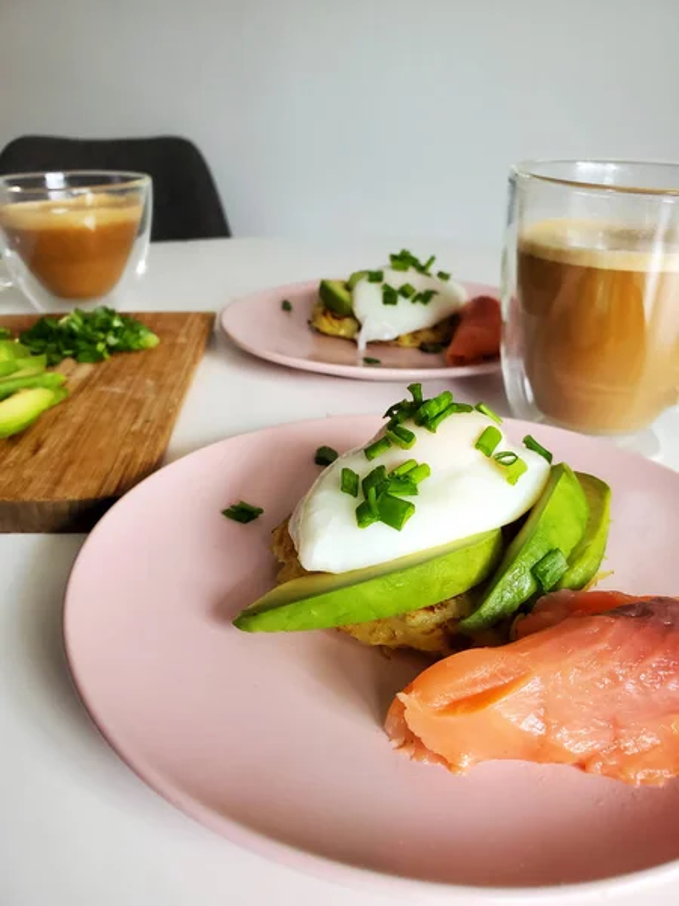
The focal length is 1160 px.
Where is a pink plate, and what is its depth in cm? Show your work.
Pixel: (331, 352)
Edge pixels: (222, 319), (497, 370)
Apparent size = sqrt((497 - 222)^2 + (370 - 319)^2) = 280 px
True size ≈ 23.4 cm
Distance from the camera = focal length * true size / apparent size = 1160 * 23.4 / 280 = 96.9 cm
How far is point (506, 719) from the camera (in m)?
0.54
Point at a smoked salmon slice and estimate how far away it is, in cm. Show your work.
Pixel: (476, 332)
Edge pixels: (460, 364), (492, 298)
Apparent size = sqrt((492 - 460)^2 + (364 - 298)^2) = 73 px
True size ≈ 5.9 cm
Distance from the camera = focal length * true size / apparent size = 1160 * 5.9 / 73 = 93.8 cm
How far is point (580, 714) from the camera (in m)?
0.54
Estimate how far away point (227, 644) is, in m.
0.59
